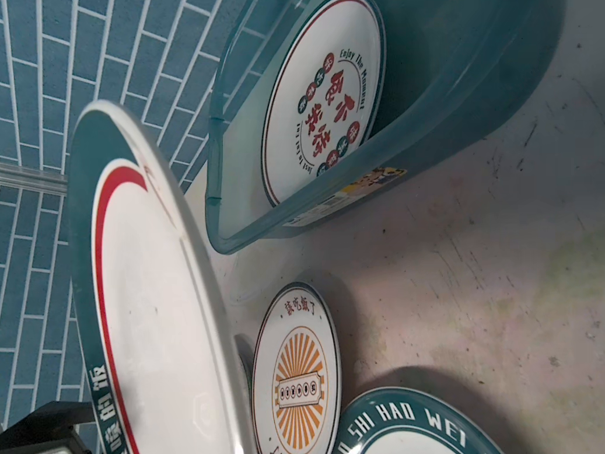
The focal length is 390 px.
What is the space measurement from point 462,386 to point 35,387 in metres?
0.76

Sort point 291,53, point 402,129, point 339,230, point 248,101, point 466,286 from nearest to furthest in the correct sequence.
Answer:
point 402,129
point 466,286
point 339,230
point 291,53
point 248,101

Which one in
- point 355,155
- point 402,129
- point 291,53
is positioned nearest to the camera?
point 402,129

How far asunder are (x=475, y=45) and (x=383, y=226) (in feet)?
0.55

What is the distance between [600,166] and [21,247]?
0.89 metres

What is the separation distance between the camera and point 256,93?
598 mm

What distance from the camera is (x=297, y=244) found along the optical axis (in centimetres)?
43.9

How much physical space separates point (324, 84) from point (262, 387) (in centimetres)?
31.1

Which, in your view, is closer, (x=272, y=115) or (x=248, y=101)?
(x=272, y=115)

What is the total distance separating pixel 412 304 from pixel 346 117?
0.530 ft

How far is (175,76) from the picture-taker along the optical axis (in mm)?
614

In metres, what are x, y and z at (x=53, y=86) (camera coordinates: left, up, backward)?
(0.403, 0.211, -0.596)

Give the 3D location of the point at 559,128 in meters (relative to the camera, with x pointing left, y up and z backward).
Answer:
(-0.133, 0.048, -0.238)

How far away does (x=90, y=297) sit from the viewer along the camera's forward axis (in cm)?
19.1

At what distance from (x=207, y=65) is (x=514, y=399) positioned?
21.79 inches

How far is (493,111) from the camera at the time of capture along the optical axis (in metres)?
0.25

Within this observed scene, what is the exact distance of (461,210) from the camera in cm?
27.8

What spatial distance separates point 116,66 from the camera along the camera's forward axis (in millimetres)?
579

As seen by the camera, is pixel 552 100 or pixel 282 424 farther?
pixel 282 424

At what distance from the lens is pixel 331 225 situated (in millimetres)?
392

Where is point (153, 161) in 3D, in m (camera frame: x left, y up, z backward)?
(0.036, 0.014, -0.091)

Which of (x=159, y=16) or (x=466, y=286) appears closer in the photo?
(x=466, y=286)

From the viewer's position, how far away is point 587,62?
23.4 centimetres
